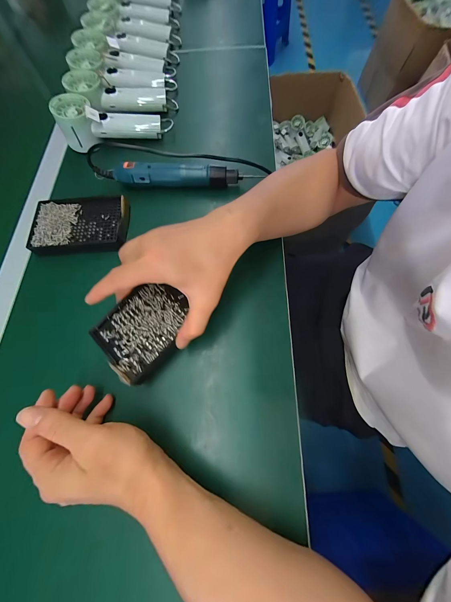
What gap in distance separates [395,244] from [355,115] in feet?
4.20

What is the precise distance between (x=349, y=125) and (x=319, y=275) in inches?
47.78

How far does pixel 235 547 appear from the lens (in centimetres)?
17.9

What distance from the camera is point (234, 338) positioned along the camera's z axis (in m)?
0.29

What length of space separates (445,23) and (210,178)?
5.845 ft

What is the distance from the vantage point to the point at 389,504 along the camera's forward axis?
0.76m

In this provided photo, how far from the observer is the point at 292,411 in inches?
10.50

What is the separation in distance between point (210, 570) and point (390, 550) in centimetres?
76.5

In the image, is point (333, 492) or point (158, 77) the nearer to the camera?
point (158, 77)

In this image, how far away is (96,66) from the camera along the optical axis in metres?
0.43

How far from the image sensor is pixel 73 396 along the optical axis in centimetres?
24.2

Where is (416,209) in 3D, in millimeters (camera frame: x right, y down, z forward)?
(205, -98, 240)

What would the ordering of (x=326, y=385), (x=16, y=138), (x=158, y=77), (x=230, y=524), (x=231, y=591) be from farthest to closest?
(x=16, y=138), (x=158, y=77), (x=326, y=385), (x=230, y=524), (x=231, y=591)

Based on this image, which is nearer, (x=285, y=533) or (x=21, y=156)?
(x=285, y=533)

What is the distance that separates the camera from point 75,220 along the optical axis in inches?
13.88

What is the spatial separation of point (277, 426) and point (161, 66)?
0.72 meters

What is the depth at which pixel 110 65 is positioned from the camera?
1.485ft

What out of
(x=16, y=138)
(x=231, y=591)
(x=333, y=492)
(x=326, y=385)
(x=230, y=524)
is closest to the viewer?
(x=231, y=591)

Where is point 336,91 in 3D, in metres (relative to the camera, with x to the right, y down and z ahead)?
(0.514, -0.970, 1.037)

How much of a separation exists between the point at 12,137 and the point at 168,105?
124.1 cm

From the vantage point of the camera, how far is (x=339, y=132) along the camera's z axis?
1.18 metres

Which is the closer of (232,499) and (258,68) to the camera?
(232,499)

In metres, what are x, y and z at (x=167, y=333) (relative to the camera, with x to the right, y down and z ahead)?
(-0.068, 0.038, 0.262)
